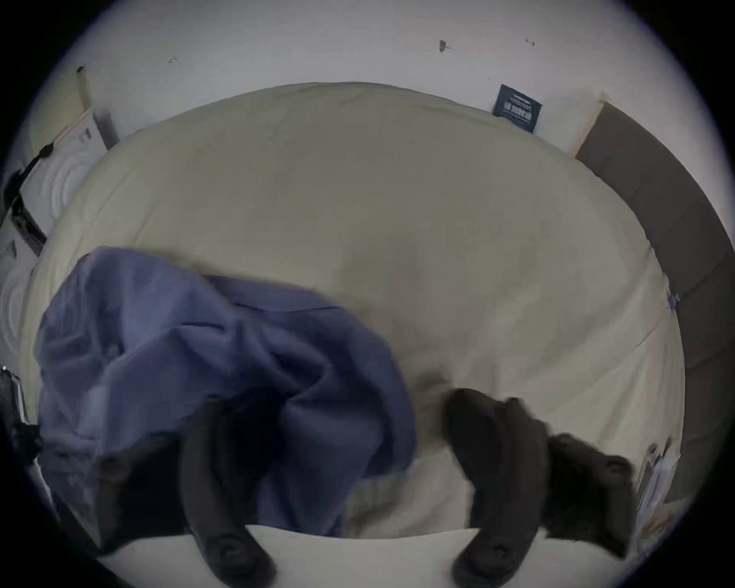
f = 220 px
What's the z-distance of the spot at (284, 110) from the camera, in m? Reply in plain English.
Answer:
The spot at (284, 110) lies at roughly 0.268 m from the camera.
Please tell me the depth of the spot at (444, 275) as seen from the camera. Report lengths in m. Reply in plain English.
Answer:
The spot at (444, 275) has a depth from the camera of 0.132 m.
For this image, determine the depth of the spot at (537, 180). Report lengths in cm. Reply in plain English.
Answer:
From the lens, the spot at (537, 180) is about 21.9 cm away.
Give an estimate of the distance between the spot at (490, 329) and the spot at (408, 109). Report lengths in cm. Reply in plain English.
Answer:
The Euclidean distance from the spot at (490, 329) to the spot at (408, 109) measures 39.7 cm.
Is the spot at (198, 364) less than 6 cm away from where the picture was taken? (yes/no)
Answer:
No.
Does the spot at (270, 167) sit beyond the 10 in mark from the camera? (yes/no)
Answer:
No.
